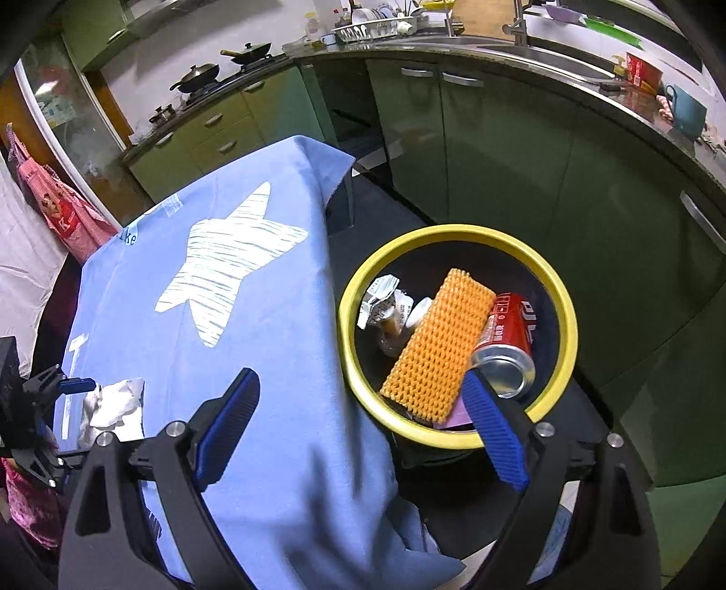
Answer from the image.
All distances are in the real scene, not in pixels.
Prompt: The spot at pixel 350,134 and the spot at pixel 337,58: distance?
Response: Roughly 0.478 m in a straight line.

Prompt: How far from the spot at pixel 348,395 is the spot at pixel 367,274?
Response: Around 0.132 m.

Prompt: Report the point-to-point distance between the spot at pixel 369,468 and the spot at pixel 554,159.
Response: Close to 0.631 m.

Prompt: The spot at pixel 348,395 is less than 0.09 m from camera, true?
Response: No.

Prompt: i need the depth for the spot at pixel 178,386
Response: Close to 0.215 m.

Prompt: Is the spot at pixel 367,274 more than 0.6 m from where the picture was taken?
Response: No.

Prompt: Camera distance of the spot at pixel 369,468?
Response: That's 0.178 m.

